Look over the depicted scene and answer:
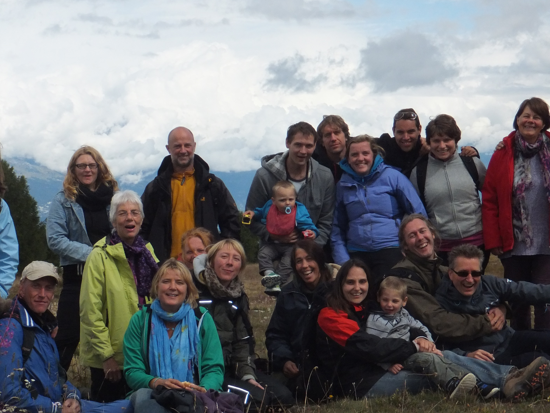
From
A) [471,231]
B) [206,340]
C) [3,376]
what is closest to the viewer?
[3,376]

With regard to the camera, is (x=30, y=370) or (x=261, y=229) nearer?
(x=30, y=370)

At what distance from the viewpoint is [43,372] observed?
6.60m

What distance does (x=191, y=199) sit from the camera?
350 inches

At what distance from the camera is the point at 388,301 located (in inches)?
305

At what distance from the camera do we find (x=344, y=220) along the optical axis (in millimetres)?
9040

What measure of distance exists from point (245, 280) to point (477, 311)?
106 feet

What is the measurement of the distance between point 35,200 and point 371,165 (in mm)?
65366

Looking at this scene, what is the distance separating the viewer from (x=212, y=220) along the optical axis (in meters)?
8.90

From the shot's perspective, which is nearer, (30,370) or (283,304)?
(30,370)

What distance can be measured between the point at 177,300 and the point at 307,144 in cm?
258

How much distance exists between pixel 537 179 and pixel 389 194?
4.90 ft

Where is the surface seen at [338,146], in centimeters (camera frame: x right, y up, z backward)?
(72, 68, -941)

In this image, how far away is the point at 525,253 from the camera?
8559 mm

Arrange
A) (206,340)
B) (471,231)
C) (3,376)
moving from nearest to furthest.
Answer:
(3,376), (206,340), (471,231)

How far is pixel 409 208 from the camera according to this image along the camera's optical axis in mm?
8744

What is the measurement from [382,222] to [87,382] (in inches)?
146

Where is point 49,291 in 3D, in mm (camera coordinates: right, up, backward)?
(-1880, -705, -6681)

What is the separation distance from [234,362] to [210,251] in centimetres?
110

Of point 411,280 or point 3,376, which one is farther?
point 411,280

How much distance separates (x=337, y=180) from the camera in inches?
373

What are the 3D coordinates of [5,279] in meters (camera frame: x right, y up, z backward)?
(-2.31, -0.63, -6.88)

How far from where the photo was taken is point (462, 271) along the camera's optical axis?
313 inches
